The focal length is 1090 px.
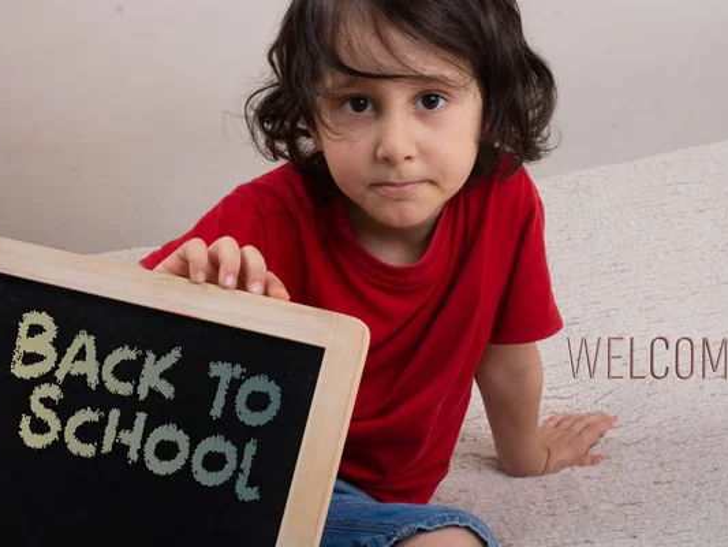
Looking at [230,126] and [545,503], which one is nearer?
[545,503]

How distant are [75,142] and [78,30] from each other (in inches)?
8.5

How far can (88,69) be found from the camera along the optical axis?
209cm

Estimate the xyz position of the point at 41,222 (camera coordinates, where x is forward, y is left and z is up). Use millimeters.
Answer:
(2146, 635, 101)

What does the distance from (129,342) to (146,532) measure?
0.47 ft

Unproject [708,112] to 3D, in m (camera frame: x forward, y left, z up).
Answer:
(2.43, -0.77, 0.36)

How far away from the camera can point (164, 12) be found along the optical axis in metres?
2.09

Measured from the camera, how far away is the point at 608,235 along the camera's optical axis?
1.67 meters

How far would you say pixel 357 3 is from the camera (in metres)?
0.95

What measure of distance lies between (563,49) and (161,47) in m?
0.84

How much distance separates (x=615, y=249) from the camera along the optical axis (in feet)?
5.41

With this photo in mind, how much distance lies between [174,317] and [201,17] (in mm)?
1408

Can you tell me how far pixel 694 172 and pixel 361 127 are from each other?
96 cm

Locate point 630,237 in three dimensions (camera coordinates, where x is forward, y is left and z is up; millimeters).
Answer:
(1662, -407, 55)

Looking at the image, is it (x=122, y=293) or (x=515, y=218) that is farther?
(x=515, y=218)

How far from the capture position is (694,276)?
1.59 meters

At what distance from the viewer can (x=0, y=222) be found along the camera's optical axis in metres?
2.12

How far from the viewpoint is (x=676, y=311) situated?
1.55 meters

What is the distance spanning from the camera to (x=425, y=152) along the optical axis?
958 millimetres

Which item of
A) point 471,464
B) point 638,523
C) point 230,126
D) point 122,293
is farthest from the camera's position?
point 230,126

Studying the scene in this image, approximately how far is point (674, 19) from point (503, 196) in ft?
4.57

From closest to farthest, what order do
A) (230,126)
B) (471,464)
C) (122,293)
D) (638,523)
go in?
(122,293) → (638,523) → (471,464) → (230,126)

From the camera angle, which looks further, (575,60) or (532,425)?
(575,60)
